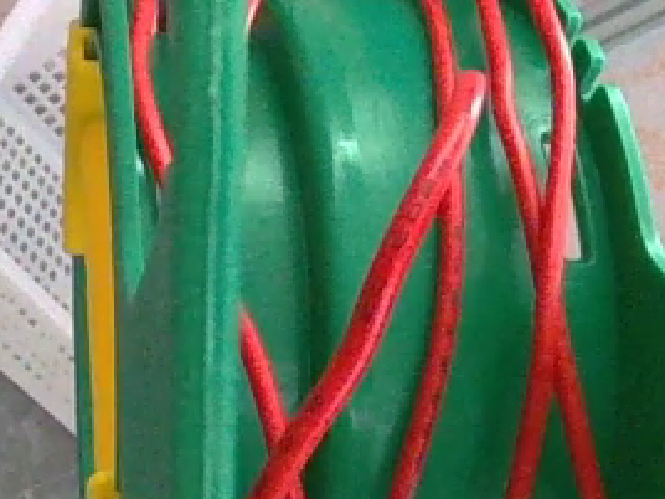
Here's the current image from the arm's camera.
(1) What's the distance to the point at (x=514, y=373) from the camera position, in mm? Number only.
Solution: 126
(2) Estimate the camera's range to the point at (x=614, y=155). Report lengths in mm. Number only.
Solution: 135
(3) How far away does the point at (x=509, y=276) sit from the point where this was shot, in mm? Number only.
Solution: 125
(4) camera to the point at (x=661, y=214) distance pls
Report lengths in mm. Number only.
Solution: 854
(5) Camera distance of the point at (x=425, y=410), in mm? Number only.
Solution: 116
(6) Estimate depth: the point at (x=472, y=222). Report lengths in mm. Number only.
Solution: 123
(7) How far into the scene is the point at (x=557, y=448), counting from the camera, in mm? Number only.
Solution: 128
